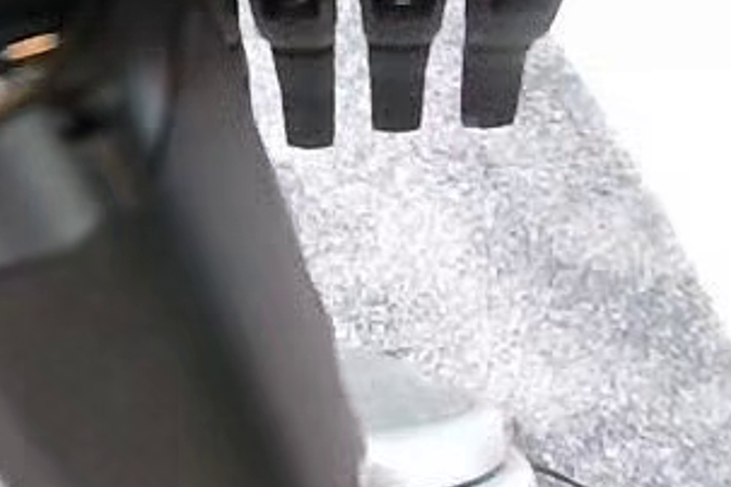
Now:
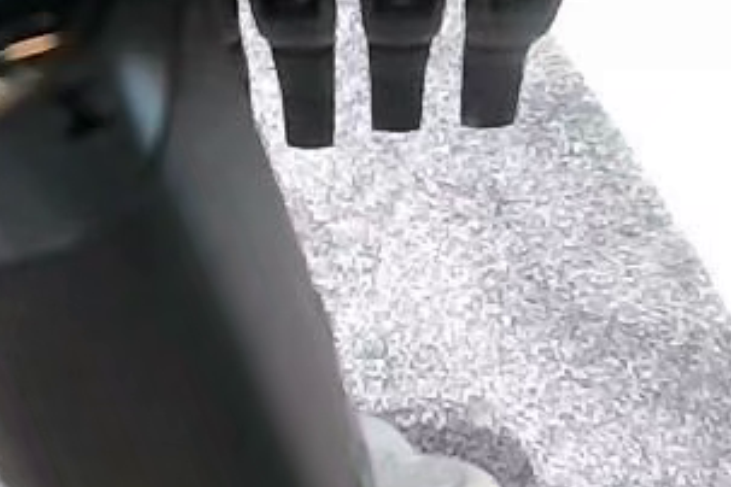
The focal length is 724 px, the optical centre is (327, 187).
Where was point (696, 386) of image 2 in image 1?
[659, 326]
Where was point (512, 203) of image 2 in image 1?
[498, 167]
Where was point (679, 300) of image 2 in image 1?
[646, 250]
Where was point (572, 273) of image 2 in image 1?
[551, 228]
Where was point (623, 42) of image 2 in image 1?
[602, 17]
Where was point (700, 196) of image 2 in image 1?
[669, 158]
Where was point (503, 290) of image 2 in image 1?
[489, 244]
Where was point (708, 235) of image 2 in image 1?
[674, 192]
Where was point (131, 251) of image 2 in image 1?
on the gripper
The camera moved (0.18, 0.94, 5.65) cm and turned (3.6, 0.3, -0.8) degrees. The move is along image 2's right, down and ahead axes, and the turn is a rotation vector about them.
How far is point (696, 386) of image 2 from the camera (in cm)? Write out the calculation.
Same point in image 1: (659, 326)
Lens distortion: small
Without the rotation = (659, 326) rotated by (-3.6, -0.3, 0.8) degrees = (657, 378)
Disparity in x = 657 - 696 = -39 px
Pixels from centre = 657 - 327 = 330 px
Depth = (focal length * move right - pixels from centre * move ahead) / disparity = (724 * 0.18 - 330 * 5.65) / (-39) = (130.32 - 1864.5) / (-39) = -1734.18 / (-39) = 44.5 cm
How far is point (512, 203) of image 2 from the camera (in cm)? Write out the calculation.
Same point in image 1: (498, 167)
Lens distortion: small
Without the rotation = (498, 167) rotated by (-3.6, -0.3, 0.8) degrees = (494, 215)
Disparity in x = 494 - 512 = -18 px
Pixels from centre = 494 - 327 = 167 px
Depth = (focal length * move right - pixels from centre * move ahead) / disparity = (724 * 0.18 - 167 * 5.65) / (-18) = (130.32 - 943.55) / (-18) = -813.23 / (-18) = 45.2 cm
